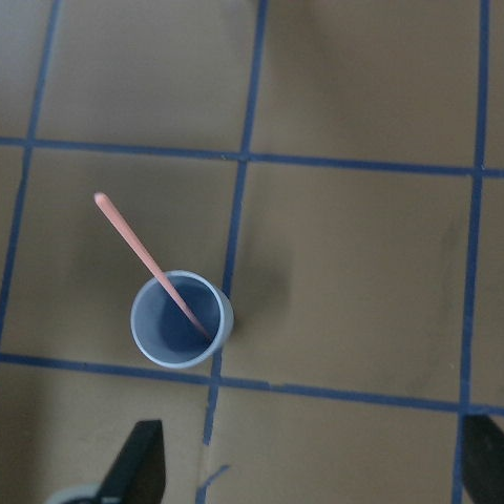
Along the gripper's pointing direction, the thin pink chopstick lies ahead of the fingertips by 202mm.
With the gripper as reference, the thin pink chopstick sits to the left.
